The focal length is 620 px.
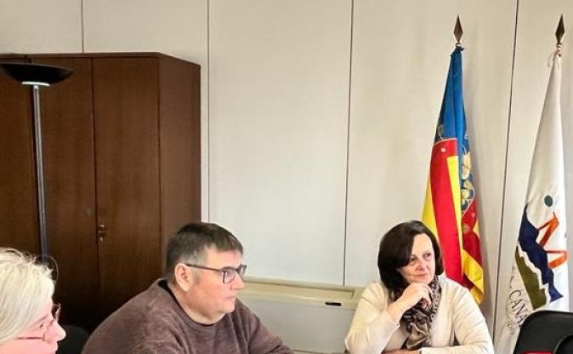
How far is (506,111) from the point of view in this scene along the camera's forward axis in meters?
3.26

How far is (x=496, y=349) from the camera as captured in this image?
3.12 meters

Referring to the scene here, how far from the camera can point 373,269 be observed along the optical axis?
3.56 m

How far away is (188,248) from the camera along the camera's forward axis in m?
1.93

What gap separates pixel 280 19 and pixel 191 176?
3.53 feet

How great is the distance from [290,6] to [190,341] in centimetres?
241

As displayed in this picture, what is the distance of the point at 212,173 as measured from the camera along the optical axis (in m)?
4.00

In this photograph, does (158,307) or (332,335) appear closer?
(158,307)

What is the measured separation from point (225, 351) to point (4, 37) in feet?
10.8

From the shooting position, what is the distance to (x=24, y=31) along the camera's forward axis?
174 inches

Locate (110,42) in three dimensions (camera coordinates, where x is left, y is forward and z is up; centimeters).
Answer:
(109, 422, 83)

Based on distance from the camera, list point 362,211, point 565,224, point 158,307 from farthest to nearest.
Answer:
1. point 362,211
2. point 565,224
3. point 158,307

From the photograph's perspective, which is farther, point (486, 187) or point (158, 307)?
point (486, 187)

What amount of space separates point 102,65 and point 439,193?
2049mm

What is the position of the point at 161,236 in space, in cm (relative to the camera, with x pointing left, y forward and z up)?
(71, 371, -35)

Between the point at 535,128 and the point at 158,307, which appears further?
the point at 535,128

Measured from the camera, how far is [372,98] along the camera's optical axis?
3.57 m

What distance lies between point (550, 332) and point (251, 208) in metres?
2.05

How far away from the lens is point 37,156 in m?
3.88

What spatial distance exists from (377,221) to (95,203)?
1.67 meters

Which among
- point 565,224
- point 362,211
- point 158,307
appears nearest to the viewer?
point 158,307

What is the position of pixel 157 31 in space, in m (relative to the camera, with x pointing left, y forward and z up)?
(0.78, 4.10, 0.88)

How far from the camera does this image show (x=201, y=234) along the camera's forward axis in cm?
195
